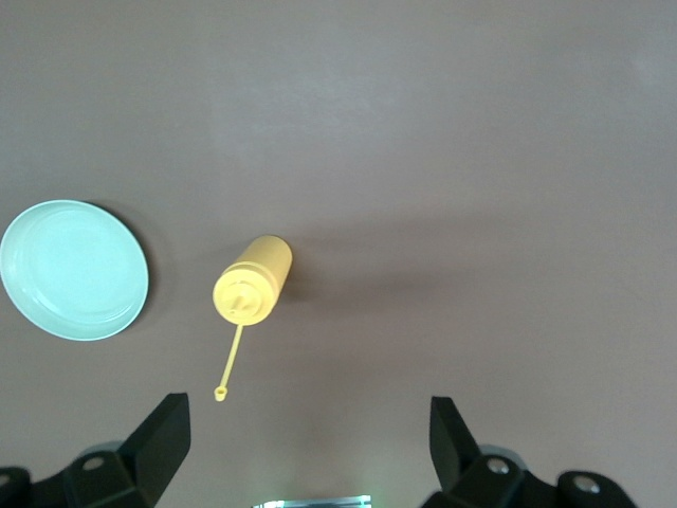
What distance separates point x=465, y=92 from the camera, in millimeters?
Approximately 520 mm.
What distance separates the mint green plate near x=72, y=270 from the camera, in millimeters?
Approximately 569 mm.
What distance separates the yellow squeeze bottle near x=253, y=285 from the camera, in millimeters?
Approximately 410 mm.
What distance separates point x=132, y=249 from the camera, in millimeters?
Approximately 557 mm.
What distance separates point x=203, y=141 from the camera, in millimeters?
Approximately 534 mm.
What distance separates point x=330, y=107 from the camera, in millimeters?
Approximately 524 mm.
